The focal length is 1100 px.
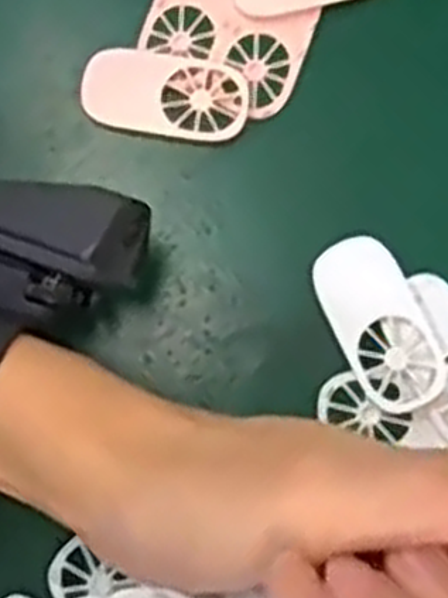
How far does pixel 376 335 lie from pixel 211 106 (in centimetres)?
9.6

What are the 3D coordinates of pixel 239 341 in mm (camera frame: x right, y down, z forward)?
(5, 14, 378)

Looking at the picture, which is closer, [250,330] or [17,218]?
[17,218]

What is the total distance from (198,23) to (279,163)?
2.29 inches

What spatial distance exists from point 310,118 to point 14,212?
116 mm

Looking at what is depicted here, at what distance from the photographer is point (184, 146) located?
1.251 feet

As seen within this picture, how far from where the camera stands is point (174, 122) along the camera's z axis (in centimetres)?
37.8

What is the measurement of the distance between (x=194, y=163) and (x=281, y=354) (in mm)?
72

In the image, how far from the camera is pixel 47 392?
11.56 inches

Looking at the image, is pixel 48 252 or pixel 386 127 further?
pixel 386 127

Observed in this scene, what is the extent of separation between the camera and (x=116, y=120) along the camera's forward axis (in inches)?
14.90

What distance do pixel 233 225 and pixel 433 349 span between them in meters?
0.08

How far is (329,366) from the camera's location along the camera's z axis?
0.37 meters

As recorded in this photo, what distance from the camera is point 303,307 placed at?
375 millimetres

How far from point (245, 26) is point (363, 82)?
0.153ft

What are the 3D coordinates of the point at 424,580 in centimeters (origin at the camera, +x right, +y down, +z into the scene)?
(4.1, 5.7, 23.9)

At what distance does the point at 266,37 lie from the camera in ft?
1.25

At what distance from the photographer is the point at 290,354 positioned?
375 millimetres

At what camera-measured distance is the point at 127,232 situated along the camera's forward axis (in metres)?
0.32

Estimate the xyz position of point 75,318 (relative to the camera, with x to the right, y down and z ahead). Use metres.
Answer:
(-0.052, 0.007, 0.387)

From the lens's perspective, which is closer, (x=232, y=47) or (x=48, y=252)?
(x=48, y=252)
